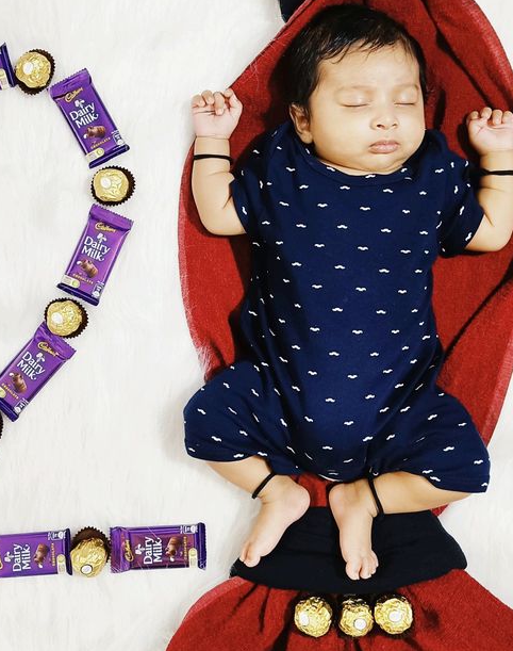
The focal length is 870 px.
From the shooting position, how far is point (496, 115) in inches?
42.6

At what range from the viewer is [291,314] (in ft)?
3.49

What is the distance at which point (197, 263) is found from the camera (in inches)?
44.3

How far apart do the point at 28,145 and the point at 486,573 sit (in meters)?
0.83

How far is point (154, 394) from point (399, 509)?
343mm

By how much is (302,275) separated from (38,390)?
39 centimetres

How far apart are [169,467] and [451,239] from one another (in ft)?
1.54

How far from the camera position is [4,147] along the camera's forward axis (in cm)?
112

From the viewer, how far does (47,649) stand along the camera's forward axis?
115 cm

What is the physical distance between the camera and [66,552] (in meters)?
1.14

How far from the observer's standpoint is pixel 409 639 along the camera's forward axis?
110 centimetres

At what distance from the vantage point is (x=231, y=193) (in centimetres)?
108

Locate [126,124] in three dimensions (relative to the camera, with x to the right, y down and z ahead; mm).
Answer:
(-172, -265, 1126)

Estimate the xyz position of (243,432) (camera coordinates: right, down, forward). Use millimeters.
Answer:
(-17, 130, 1062)

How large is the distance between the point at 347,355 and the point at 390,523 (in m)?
0.22

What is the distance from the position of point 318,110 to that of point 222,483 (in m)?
0.50

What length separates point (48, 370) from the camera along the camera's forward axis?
1.13 m

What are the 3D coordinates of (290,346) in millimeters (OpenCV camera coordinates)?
(41, 26, 1066)
